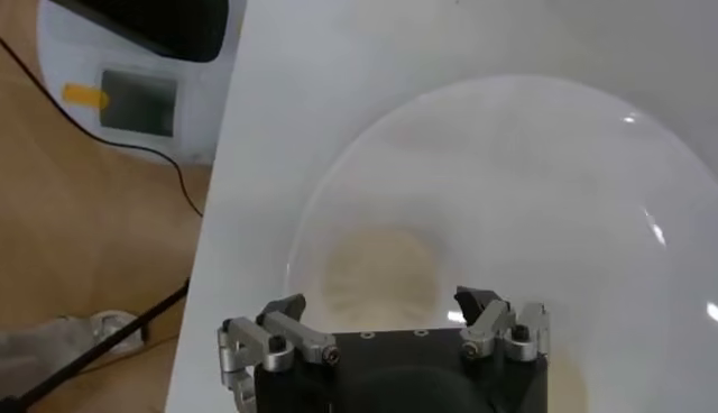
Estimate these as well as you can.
Input: Please report the distance between the lens and the baozi at x=379, y=268. No need to be exact. Use a full sentence.
Output: The distance between the camera and the baozi at x=379, y=268 comes out to 27 cm.
Input: Which is the more faraway one, the surface at x=227, y=339 or the surface at x=143, y=275? Use a full sentence.
Output: For the surface at x=227, y=339 versus the surface at x=143, y=275, the deeper object is the surface at x=143, y=275.
Input: What's the depth to the surface at x=403, y=221? No need to be exact. Use a full sentence.
Output: In camera coordinates, the surface at x=403, y=221 has a depth of 27 cm.
Input: Is the surface at x=459, y=74 in excess of 40 cm from the lens? Yes or no?
Output: no
Input: Where along the depth axis is the surface at x=203, y=310, counting from the camera? No need to be exact. Use a full sentence.
Output: The depth of the surface at x=203, y=310 is 27 cm.
